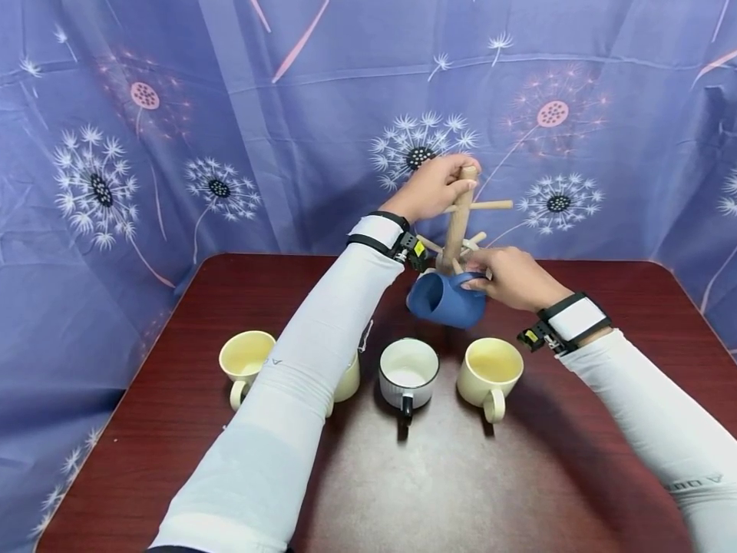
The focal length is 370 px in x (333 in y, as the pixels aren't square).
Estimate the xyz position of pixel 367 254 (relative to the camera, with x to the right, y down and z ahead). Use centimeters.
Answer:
(-0.1, -2.7, 40.3)

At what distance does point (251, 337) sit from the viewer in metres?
0.53

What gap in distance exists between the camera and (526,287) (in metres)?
0.43

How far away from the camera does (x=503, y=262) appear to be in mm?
445

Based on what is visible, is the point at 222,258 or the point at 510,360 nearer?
the point at 510,360

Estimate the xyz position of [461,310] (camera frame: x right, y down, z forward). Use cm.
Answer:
(13.8, 5.6, 53.6)

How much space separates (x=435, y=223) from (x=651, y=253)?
0.46m

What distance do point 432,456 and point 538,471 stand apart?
14.4 centimetres

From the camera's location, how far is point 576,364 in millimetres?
394

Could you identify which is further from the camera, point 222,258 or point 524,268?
point 222,258

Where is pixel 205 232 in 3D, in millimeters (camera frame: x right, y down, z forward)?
(-337, -100, 776)

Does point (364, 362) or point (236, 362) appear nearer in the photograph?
point (236, 362)

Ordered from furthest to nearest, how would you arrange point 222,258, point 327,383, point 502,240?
point 222,258
point 502,240
point 327,383

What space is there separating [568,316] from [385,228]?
0.23 m

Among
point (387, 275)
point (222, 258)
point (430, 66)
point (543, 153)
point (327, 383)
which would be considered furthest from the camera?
point (222, 258)

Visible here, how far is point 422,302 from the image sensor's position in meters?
0.57

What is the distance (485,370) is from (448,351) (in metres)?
0.12

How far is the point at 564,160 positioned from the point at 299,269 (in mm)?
563

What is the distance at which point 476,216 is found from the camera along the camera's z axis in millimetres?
699

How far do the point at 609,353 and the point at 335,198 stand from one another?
50.0cm

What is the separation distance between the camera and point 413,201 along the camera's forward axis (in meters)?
0.43

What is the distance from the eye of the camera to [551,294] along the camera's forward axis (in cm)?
41.7

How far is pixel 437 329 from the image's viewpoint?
67.4 centimetres
